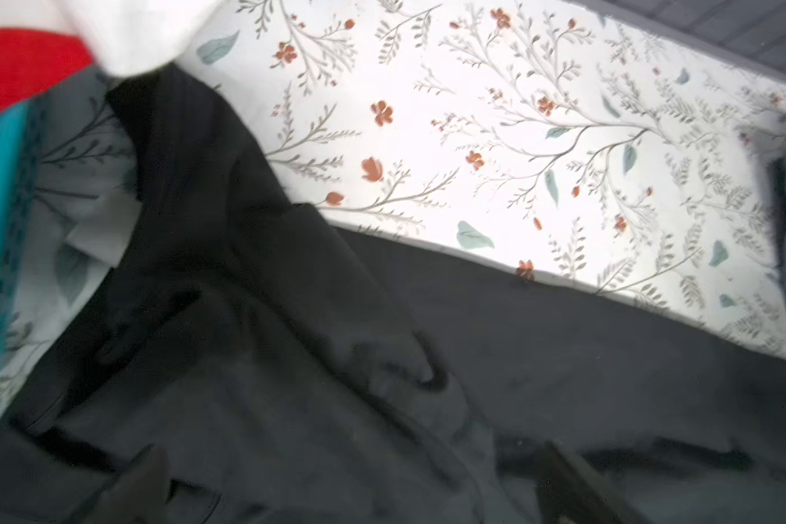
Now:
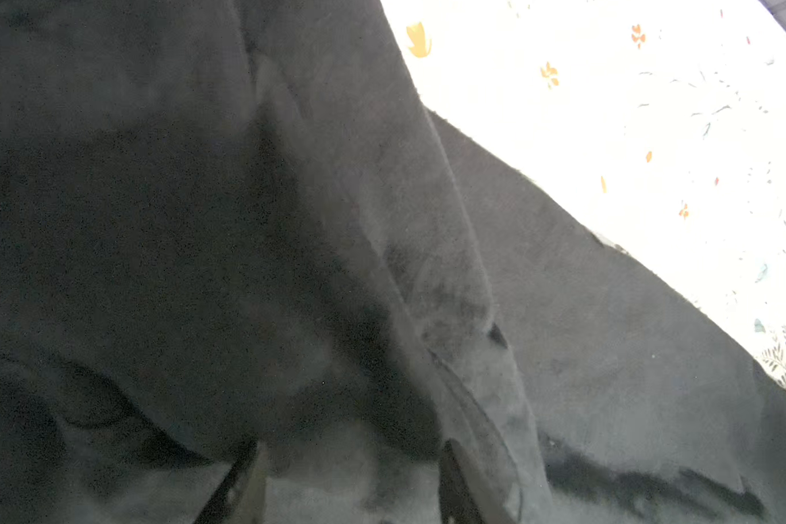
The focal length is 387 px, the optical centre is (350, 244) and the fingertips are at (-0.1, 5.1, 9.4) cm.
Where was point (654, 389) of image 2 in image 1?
[609, 382]
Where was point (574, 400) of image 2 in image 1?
[536, 406]
